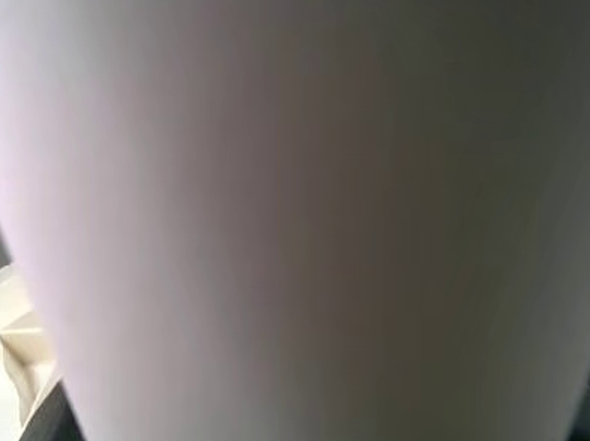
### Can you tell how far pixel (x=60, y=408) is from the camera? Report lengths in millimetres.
Approximately 65 millimetres.

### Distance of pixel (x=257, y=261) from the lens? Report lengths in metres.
Depth: 0.045 metres.

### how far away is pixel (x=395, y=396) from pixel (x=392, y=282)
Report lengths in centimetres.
It comes to 1.2 centimetres.

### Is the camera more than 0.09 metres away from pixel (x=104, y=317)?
no

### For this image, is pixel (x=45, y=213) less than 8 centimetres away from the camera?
yes

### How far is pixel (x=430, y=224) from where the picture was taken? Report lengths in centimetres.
Its depth is about 4.4 centimetres.

